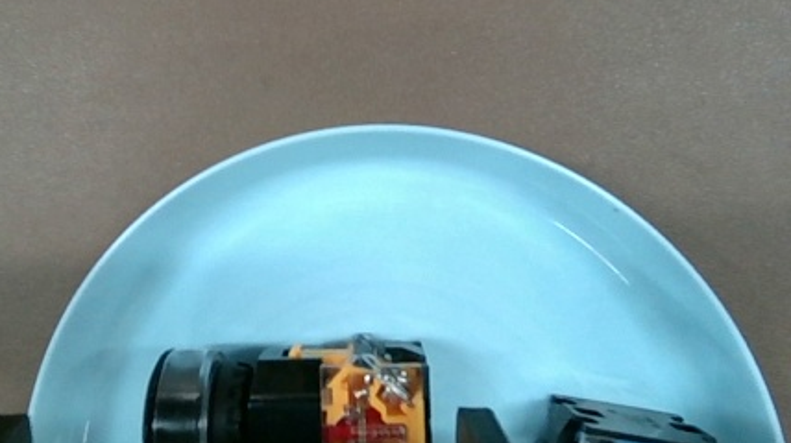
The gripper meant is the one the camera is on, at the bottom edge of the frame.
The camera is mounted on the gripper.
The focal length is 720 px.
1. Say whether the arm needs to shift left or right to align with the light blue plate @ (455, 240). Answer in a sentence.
To grasp the light blue plate, the jaws have to slide right.
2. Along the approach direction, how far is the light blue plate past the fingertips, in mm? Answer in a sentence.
Looking down the gripper's axis, the fingertips are behind the light blue plate by 26 mm.
